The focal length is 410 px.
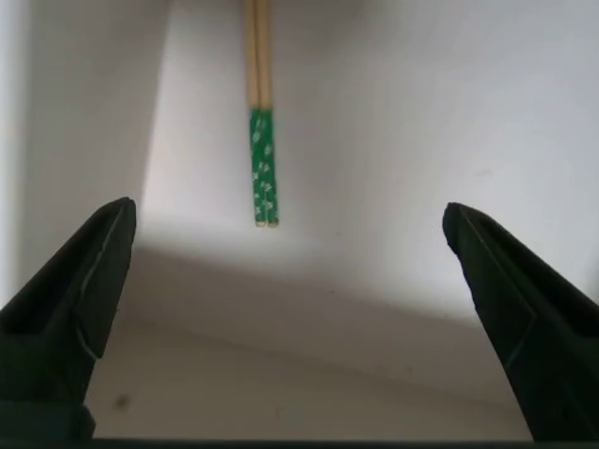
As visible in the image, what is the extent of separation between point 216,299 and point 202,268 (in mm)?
26

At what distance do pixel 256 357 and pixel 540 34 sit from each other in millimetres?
266

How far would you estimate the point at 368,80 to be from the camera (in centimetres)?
24.8

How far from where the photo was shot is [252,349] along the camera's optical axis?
30.3cm

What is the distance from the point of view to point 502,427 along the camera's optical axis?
0.987 feet

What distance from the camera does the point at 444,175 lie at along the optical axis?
26.5cm

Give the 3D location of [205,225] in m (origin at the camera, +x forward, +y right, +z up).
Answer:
(0.279, -0.065, 0.000)

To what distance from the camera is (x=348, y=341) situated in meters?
0.30

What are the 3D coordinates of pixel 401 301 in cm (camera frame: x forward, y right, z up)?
(29.3, 7.0, -5.3)

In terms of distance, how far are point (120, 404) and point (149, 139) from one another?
0.532 ft

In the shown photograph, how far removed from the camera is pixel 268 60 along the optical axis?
0.24m

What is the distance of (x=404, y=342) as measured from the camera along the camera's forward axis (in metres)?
0.30

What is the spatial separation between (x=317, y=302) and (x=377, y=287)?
43mm

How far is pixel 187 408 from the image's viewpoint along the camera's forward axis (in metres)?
0.24

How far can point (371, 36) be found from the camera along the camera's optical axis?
0.786 ft

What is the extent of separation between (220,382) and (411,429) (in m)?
0.13

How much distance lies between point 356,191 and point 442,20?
0.11 meters

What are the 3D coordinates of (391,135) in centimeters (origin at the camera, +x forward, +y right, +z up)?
(25.8, 5.6, 5.5)
